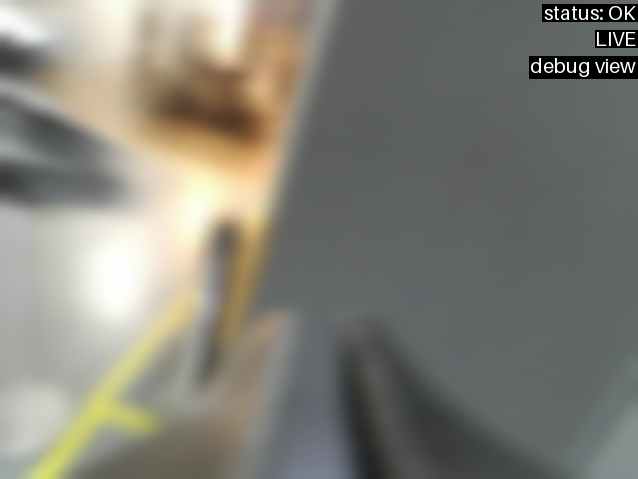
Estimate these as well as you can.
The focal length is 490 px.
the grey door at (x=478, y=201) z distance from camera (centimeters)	50
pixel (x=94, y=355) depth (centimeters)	171
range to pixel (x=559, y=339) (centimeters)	54
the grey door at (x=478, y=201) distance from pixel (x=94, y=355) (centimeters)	160
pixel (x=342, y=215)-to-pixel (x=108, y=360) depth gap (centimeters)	119
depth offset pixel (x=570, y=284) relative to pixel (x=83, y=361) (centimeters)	-117
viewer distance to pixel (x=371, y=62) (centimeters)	47
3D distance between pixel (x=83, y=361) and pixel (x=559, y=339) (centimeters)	159
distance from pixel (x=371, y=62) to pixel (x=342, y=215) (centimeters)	15
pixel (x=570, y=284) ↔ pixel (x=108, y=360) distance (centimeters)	160
